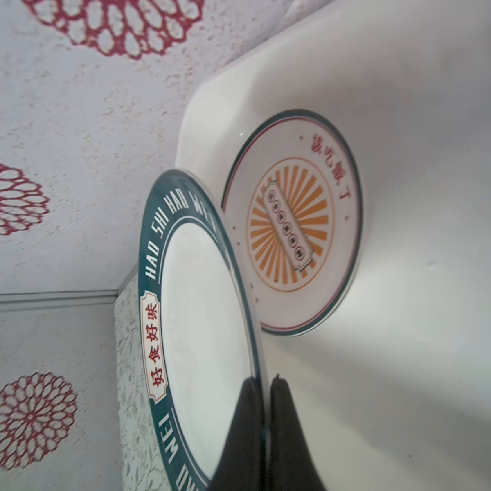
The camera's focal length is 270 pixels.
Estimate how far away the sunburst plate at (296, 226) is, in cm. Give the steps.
Physical span ≈ 17.5 cm
Edge pixels: (270, 118), (324, 318)
Apparent span = sqrt((324 - 270)^2 + (318 - 118)^2) = 207 px
Distance = focal length * physical span / apparent span = 270 * 17.5 / 207 = 22.8 cm
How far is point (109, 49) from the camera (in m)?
0.273
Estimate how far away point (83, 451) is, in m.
0.642
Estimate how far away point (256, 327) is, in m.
0.096
